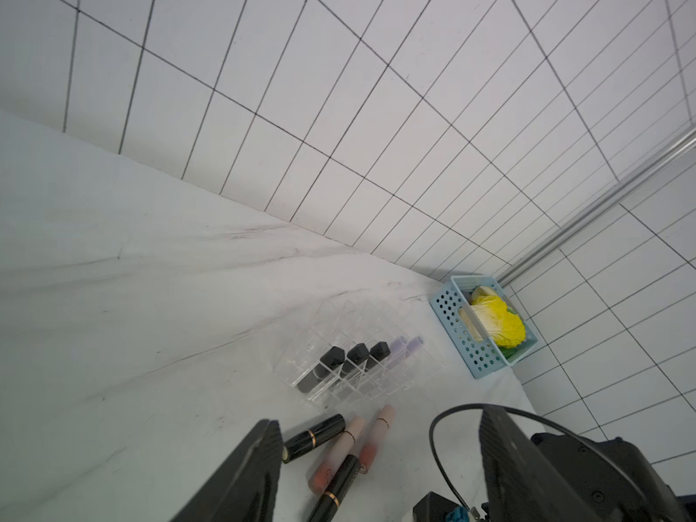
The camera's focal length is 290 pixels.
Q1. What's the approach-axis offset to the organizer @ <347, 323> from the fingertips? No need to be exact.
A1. 13 inches

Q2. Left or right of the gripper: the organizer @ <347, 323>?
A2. Left

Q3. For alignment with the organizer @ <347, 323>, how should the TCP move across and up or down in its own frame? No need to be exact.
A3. Left: 1 inch / down: 8 inches

